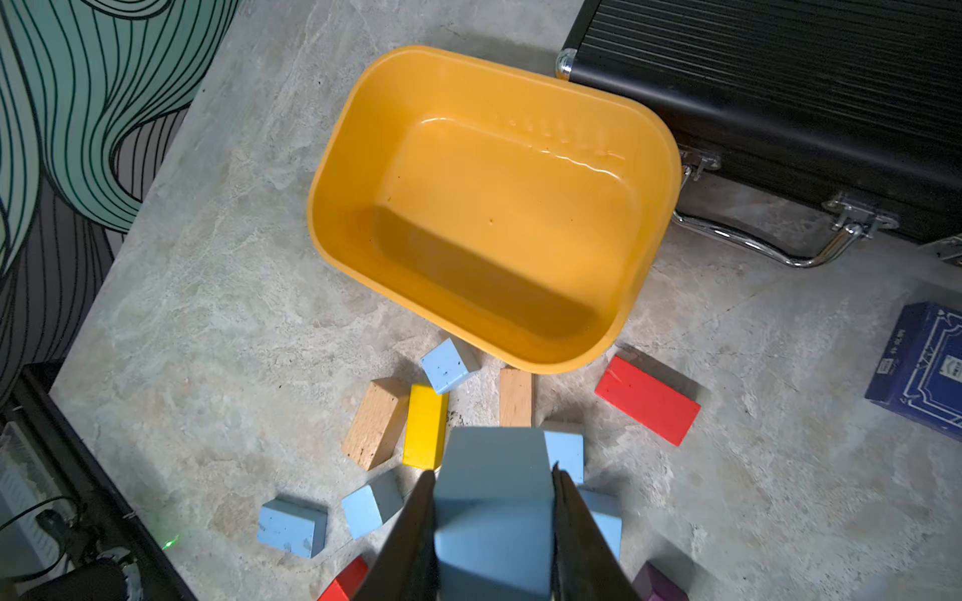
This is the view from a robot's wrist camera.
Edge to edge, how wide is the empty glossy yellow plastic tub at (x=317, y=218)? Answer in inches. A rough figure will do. 6in
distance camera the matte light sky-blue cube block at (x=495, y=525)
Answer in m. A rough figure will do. 0.07m
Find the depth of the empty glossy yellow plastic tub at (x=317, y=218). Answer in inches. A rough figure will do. 10in
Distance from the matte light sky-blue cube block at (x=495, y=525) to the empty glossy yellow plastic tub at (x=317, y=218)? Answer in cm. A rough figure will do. 25cm
